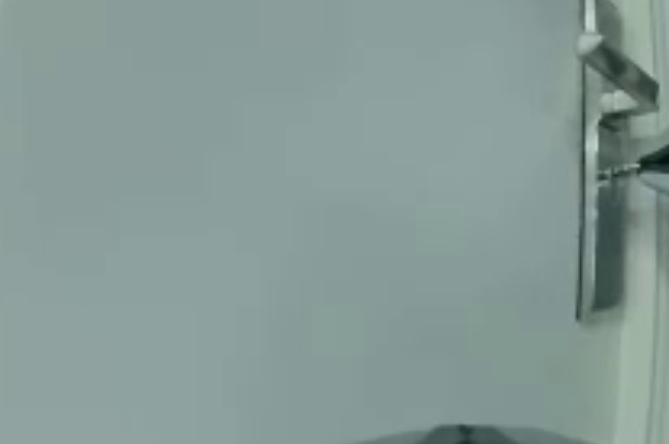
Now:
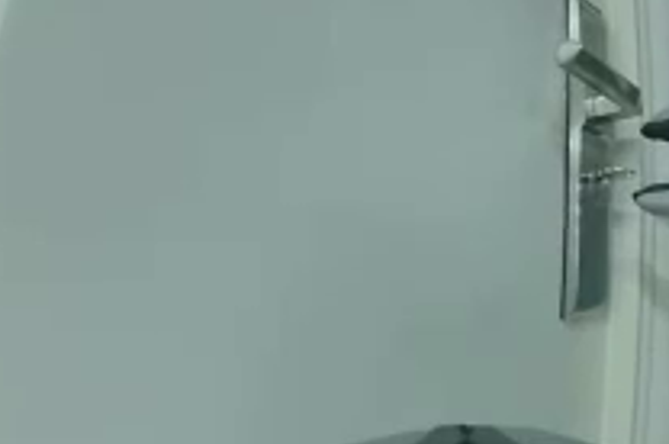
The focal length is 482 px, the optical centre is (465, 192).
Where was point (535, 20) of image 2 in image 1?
[547, 16]
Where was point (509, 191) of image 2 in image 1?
[526, 188]
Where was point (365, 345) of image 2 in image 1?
[378, 347]
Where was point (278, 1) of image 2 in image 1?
out of view
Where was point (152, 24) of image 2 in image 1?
[159, 4]
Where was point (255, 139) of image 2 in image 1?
[266, 128]
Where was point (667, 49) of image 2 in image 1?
out of view
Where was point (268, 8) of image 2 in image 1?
out of view
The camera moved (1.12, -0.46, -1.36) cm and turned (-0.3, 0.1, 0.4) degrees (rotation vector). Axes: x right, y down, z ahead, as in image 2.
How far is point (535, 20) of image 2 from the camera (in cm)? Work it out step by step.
In image 1: (547, 16)
Lens distortion: too large to triangulate
Depth ≈ 43.7 cm
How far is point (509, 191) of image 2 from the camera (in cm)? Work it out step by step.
In image 1: (526, 188)
Lens distortion: small
Corrected for the turn = (526, 188) rotated by (0.3, -0.1, -0.4) degrees = (525, 185)
Parallax in x = 525 - 509 = 16 px
Pixels from centre = 525 - 465 = 60 px
Depth = (focal length · move right - pixels from centre · move ahead) / parallax = (482 · 1.12 - 60 · (-1.36)) / 16 = (539.84 - (-81.6)) / 16 = 621.44 / 16 = 38.8 cm
